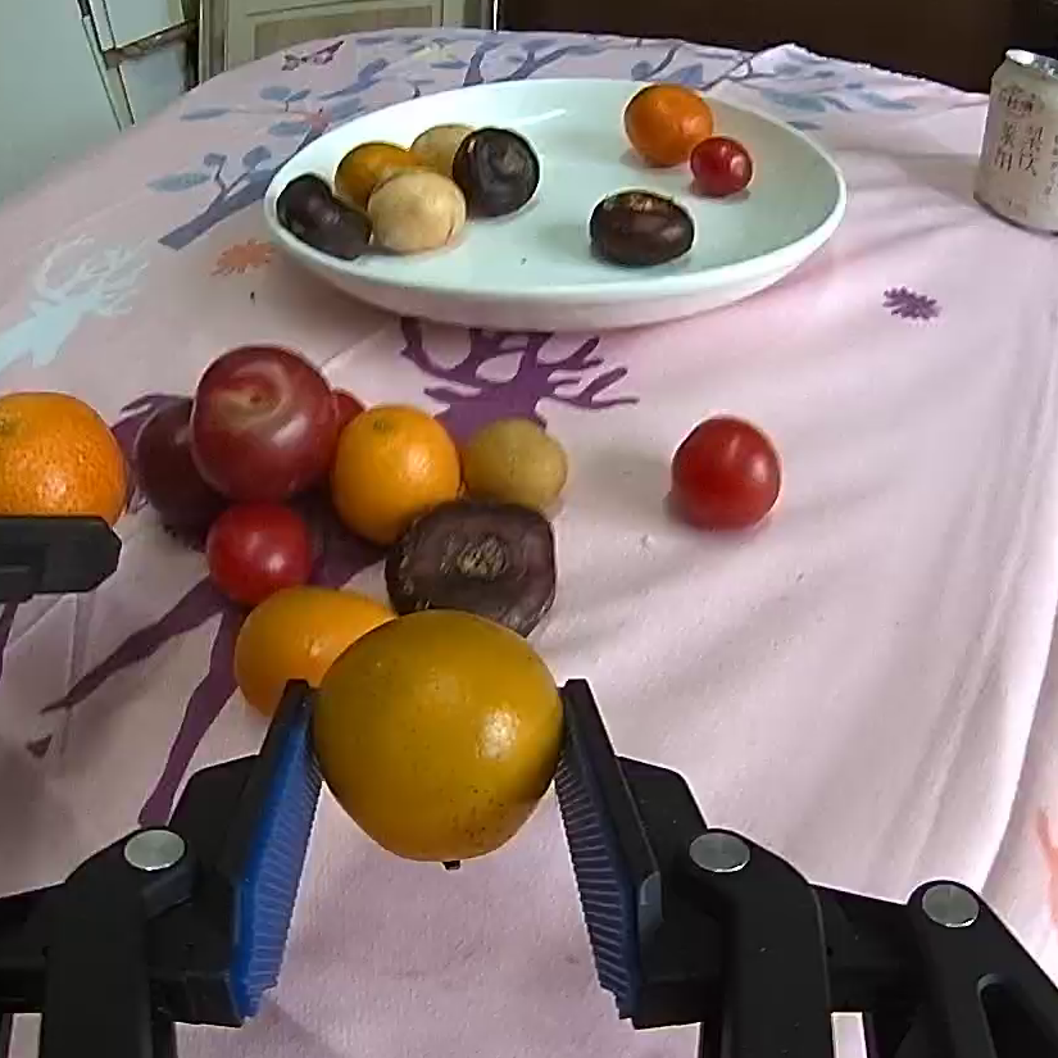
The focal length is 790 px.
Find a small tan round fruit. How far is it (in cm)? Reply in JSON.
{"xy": [516, 459], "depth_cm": 21.1}
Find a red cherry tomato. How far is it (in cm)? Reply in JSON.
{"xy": [723, 471], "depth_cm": 19.8}
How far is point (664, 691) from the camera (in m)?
0.18
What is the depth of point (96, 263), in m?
0.39
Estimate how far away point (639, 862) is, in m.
0.07
